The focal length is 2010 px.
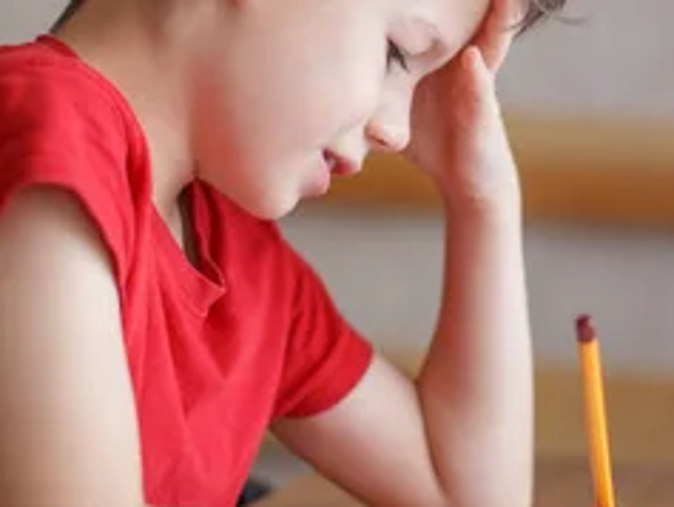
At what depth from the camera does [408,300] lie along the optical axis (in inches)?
81.7

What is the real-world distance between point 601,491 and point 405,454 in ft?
0.88

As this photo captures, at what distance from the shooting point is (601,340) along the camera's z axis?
6.56ft

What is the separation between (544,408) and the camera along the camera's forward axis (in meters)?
2.03

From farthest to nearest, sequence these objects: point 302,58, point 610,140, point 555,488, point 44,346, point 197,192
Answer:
point 610,140
point 555,488
point 197,192
point 302,58
point 44,346

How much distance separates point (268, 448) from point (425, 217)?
0.29 metres

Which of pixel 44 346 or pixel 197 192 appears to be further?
pixel 197 192

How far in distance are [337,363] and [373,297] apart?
824 millimetres

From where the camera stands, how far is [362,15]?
3.33 feet

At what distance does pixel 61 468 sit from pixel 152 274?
24 centimetres

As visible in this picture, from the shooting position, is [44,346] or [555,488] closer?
[44,346]

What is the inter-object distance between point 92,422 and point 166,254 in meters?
0.27

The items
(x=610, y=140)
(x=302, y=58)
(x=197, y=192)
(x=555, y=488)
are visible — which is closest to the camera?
(x=302, y=58)

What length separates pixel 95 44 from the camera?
1.06 m

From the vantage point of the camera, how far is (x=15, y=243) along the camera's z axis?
33.0 inches

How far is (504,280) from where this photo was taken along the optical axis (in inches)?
50.4

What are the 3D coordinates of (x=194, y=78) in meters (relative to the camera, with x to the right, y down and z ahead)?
(-0.07, -0.09, 1.04)

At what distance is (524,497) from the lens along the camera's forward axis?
1.29 metres

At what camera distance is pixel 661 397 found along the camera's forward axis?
6.48ft

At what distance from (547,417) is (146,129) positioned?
1048 millimetres

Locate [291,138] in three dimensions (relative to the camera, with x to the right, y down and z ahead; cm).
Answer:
(-2, -6, 103)

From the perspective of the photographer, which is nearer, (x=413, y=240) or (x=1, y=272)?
(x=1, y=272)

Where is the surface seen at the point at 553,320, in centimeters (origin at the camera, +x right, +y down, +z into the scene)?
(22, 7, 202)
